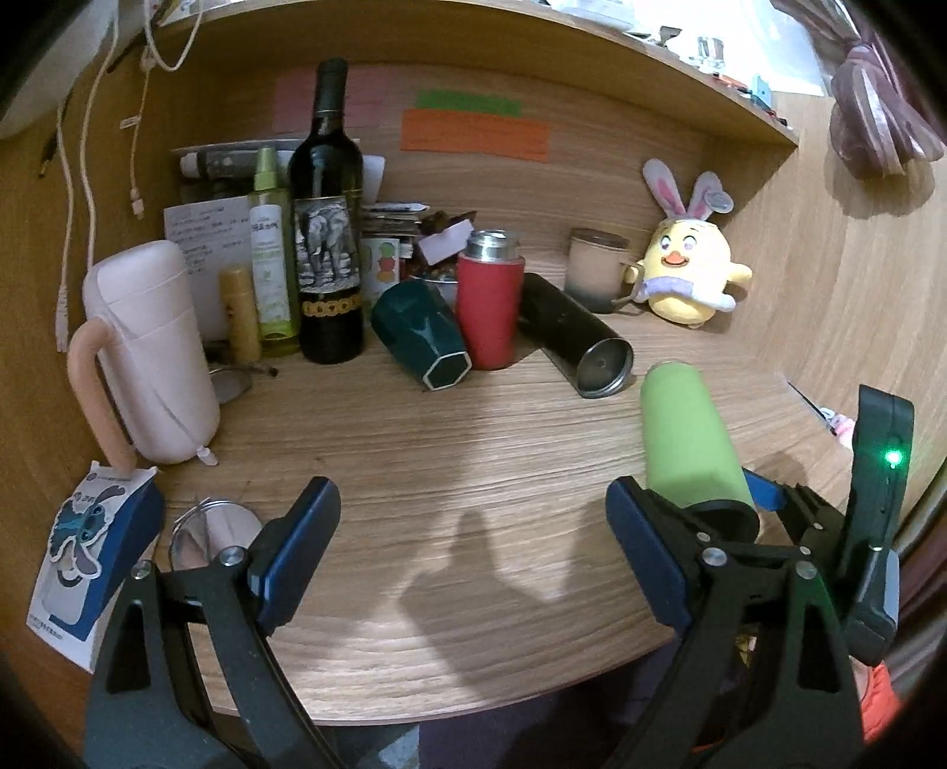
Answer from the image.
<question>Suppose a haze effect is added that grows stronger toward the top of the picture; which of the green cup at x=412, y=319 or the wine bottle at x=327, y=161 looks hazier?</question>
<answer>The wine bottle.</answer>
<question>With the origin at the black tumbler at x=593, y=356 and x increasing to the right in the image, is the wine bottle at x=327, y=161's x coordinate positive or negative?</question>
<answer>Negative.</answer>
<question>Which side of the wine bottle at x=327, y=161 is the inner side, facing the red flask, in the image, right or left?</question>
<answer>Right.</answer>
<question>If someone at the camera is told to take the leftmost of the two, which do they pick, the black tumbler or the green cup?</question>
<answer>The green cup.</answer>
